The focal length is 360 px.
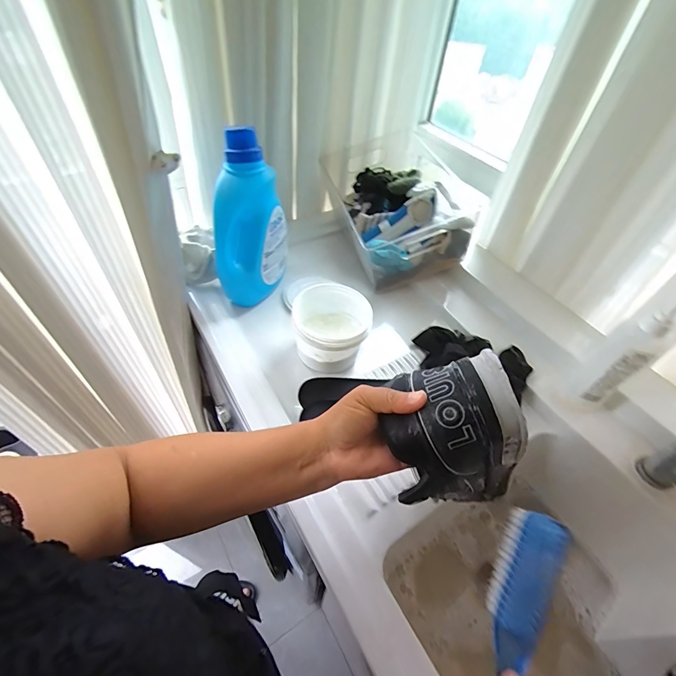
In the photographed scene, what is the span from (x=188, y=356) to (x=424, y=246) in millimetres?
561

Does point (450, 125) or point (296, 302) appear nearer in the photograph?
point (296, 302)

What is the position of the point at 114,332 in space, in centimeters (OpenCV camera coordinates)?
(-45.3, -1.1, 73.0)

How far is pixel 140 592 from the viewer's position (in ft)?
0.717

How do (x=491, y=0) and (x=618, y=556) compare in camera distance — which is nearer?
(x=618, y=556)

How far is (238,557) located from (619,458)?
3.527 feet

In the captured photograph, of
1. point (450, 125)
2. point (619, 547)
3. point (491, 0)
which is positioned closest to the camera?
point (619, 547)

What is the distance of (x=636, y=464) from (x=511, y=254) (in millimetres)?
435

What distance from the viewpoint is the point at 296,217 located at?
0.888m

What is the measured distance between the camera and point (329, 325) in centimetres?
62.9

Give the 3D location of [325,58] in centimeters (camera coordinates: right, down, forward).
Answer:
(-2.3, -50.0, 64.3)

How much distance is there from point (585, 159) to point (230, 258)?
58.6 cm

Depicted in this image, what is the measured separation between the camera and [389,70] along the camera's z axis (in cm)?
73.8

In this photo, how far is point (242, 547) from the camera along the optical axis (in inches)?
44.92

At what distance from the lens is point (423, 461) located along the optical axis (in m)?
0.297

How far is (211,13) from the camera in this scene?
0.513 m

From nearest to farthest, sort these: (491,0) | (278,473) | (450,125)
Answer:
(278,473)
(491,0)
(450,125)

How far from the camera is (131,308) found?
0.777 meters

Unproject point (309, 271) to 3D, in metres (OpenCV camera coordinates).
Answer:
(-0.063, -0.145, 0.791)

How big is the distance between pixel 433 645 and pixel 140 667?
0.463 meters

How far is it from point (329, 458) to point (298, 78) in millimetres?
677

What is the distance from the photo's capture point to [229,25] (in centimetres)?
53.1

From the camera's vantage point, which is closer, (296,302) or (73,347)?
(296,302)
